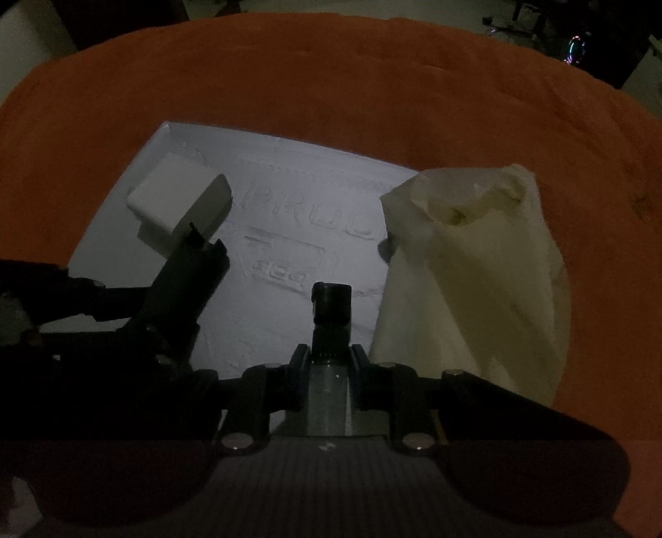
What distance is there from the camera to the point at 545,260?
0.282ft

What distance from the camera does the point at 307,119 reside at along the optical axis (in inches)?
10.62

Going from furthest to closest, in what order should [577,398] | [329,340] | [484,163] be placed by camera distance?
[484,163] → [577,398] → [329,340]

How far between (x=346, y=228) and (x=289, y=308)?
0.204 feet

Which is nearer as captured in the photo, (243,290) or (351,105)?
(243,290)

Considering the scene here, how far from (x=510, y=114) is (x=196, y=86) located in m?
0.377

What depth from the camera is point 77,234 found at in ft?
0.806

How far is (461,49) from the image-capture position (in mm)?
308

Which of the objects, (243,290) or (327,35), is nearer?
(243,290)

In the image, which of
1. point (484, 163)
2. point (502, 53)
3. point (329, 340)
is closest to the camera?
point (329, 340)

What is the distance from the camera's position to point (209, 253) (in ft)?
0.588

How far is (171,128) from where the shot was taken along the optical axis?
244 millimetres

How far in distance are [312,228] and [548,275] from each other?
0.479ft

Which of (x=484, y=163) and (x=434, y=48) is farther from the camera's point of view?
(x=434, y=48)

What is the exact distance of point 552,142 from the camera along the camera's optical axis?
0.253 m

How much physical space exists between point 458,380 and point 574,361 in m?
0.190

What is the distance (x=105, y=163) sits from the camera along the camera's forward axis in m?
0.275

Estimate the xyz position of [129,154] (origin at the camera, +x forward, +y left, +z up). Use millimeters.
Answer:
(275, 231, 150)

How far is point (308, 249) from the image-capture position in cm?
19.4

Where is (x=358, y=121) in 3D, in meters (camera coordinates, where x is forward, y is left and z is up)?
(0.266, -0.024, 0.157)

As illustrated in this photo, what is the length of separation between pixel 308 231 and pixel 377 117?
0.156 m

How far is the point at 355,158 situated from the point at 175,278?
0.149m

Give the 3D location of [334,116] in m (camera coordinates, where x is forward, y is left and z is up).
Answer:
(0.270, -0.001, 0.164)
